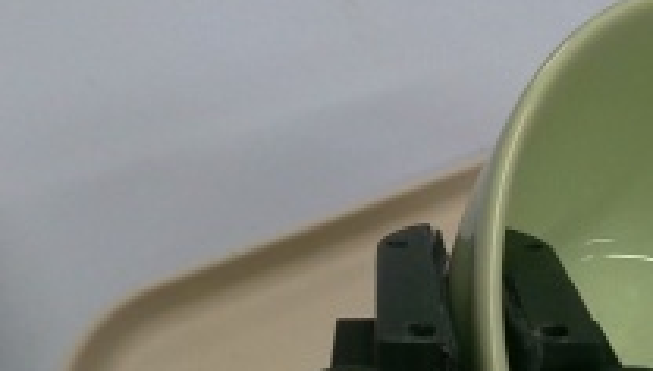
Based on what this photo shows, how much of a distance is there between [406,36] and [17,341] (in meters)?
0.17

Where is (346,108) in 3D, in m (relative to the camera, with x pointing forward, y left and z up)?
(0.238, -0.008, 0.026)

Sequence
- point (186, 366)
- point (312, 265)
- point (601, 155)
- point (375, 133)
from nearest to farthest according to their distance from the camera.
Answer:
1. point (601, 155)
2. point (186, 366)
3. point (312, 265)
4. point (375, 133)

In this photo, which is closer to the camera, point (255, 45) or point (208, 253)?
point (208, 253)

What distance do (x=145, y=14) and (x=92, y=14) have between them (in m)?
0.02

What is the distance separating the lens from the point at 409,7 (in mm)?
276

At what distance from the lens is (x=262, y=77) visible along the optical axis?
0.784 ft

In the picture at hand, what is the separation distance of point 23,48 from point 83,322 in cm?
9.8

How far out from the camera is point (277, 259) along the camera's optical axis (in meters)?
0.19

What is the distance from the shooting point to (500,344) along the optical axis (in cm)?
7.3

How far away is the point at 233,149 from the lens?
0.22 m

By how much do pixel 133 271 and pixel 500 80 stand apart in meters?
0.15

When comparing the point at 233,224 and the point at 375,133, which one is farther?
the point at 375,133

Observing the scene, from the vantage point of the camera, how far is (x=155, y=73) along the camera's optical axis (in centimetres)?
23.2

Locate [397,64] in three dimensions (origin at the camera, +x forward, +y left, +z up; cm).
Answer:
(25.5, -2.7, 4.4)

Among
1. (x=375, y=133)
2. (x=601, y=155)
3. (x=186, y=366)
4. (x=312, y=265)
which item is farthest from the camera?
(x=375, y=133)

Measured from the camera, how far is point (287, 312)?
0.606 feet

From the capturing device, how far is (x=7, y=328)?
173 mm

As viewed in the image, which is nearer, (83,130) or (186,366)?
(186,366)

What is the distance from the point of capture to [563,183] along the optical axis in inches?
4.68

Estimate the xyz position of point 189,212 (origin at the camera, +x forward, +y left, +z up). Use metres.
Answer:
(0.202, 0.039, -0.008)

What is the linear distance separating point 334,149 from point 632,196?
0.12 metres

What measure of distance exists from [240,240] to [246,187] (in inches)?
0.76
